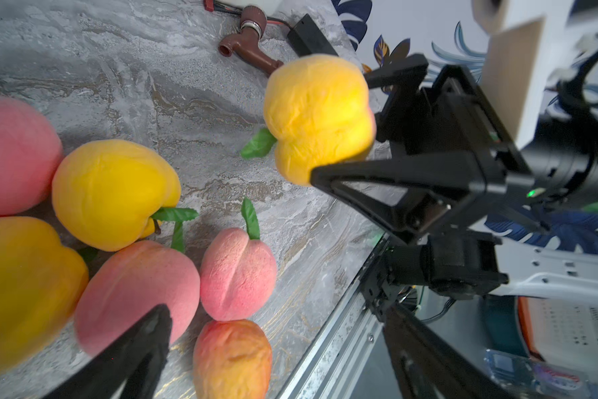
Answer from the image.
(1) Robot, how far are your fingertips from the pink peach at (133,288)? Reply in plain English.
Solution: The separation between the fingertips and the pink peach at (133,288) measures 11.0 centimetres.
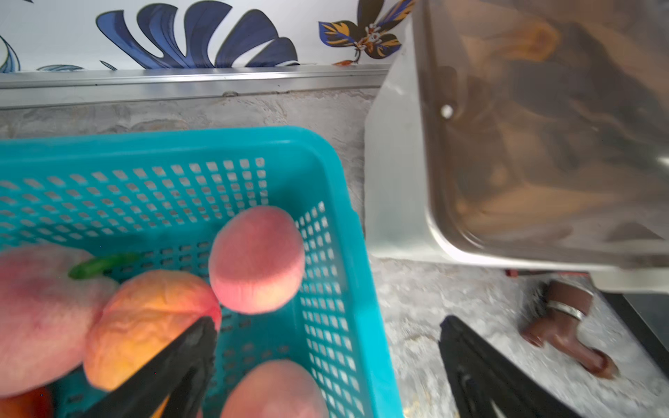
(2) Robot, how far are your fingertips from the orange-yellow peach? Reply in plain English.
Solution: The separation between the fingertips and the orange-yellow peach measures 12.0 centimetres.
